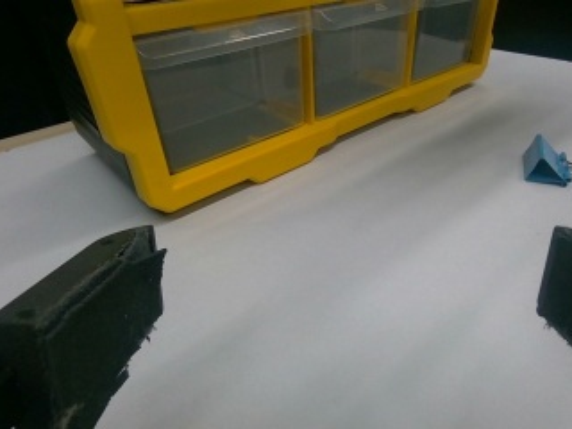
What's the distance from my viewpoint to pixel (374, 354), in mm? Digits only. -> 167
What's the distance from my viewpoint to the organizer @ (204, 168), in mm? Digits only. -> 257
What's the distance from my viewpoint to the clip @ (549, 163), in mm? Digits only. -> 252
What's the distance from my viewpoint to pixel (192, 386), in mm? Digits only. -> 163
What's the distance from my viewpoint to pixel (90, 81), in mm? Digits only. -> 192
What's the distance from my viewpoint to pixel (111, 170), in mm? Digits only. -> 316
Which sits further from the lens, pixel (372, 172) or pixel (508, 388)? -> pixel (372, 172)
